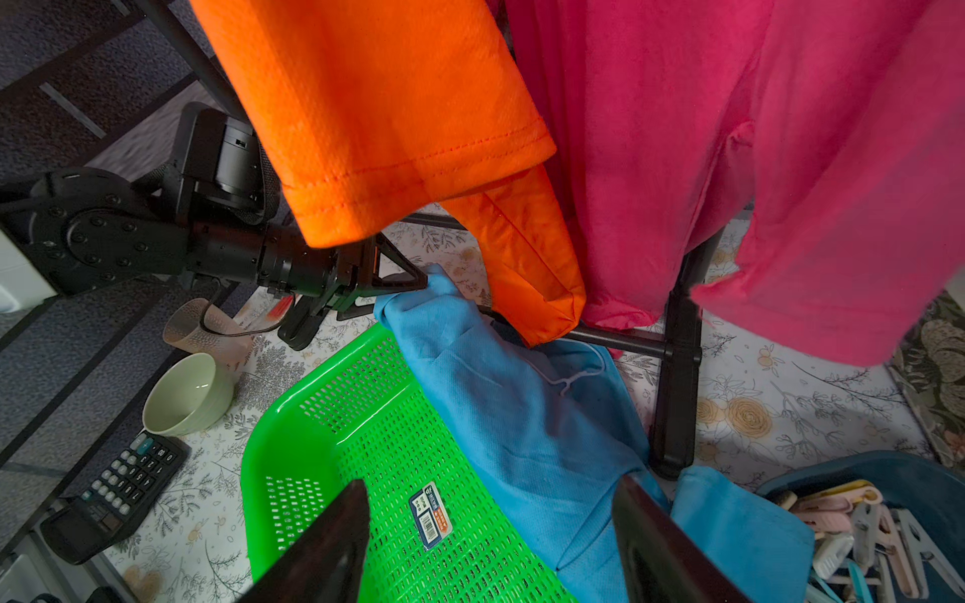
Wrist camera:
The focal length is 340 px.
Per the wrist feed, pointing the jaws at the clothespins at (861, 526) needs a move down.
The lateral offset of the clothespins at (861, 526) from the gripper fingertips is 300 mm to the right.
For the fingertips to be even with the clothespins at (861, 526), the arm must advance 108 mm.
